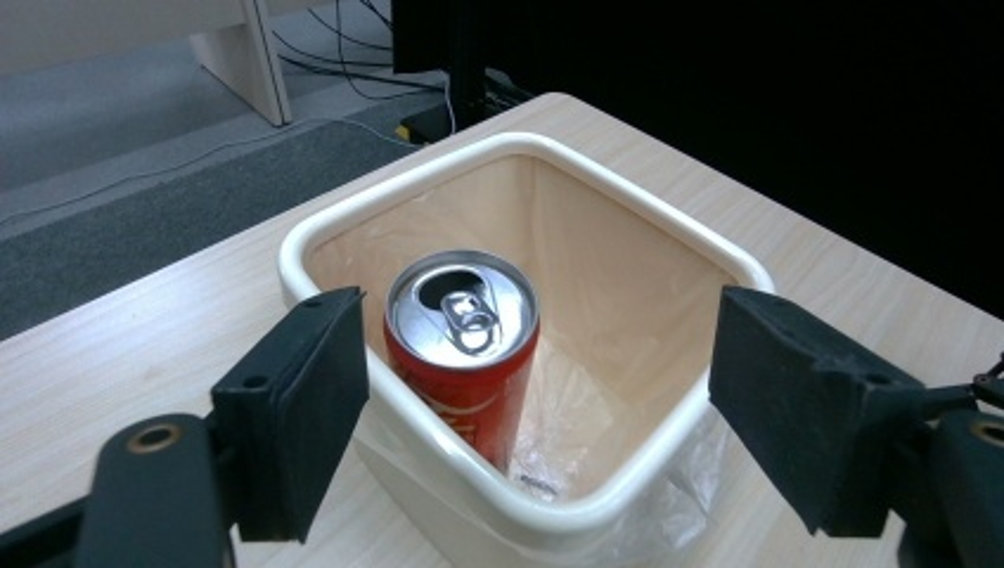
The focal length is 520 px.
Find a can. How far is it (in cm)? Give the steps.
Pixel: (462, 323)
Edges: (383, 337), (529, 370)
Size in the image = √((529 - 383)² + (370 - 337)²) = 150 px
Real size ≈ 5.1 cm
Depth = focal length × real size / size in the image = 520 × 5.1 / 150 = 17.7 cm
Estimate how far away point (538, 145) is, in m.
0.266
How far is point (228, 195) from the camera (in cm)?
137.0
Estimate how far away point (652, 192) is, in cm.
49.0
